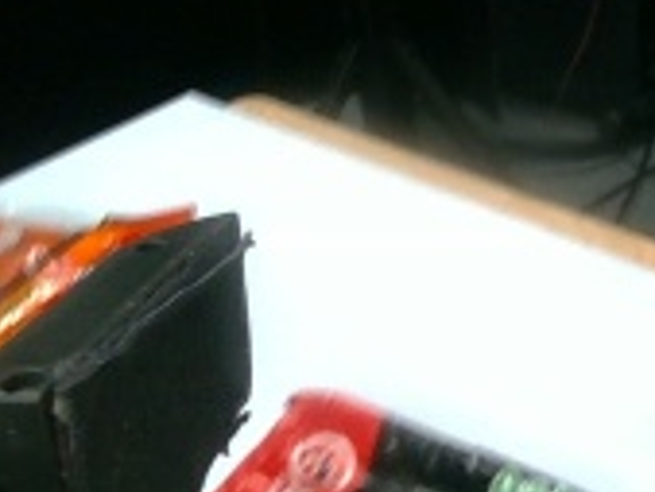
What is the depth value of pixel 575,5? Tell me briefly. The range from the camera to pixel 575,5 is 1.520 meters.
In three-dimensional space, how far apart are pixel 346,389 and pixel 71,420? Tell me briefly. The real-world distance between pixel 346,389 and pixel 71,420 is approximately 0.380 meters.
camera to pixel 71,420 distance pls
Tell me briefly. From the viewpoint of this photo, pixel 71,420 is 0.070 meters away.
What's the depth of pixel 521,106 in this frame? Tell me briefly. The camera sees pixel 521,106 at a depth of 1.659 meters.
Which is nearer in depth, pixel 25,265 or pixel 362,94? Tell me briefly. Looking at pixel 25,265 and pixel 362,94, what sits nearer the lens is pixel 25,265.
Compute the depth of pixel 218,490 in camera coordinates. Tell me briefly. In this image, the depth of pixel 218,490 is roughly 0.372 meters.
What distance is pixel 346,389 from the camera at? Tell me briefly. Measured from the camera, pixel 346,389 is 0.444 meters away.
How much is the distance from pixel 218,490 to pixel 25,265? Tell me briefly. Between pixel 218,490 and pixel 25,265, the distance is 0.256 meters.
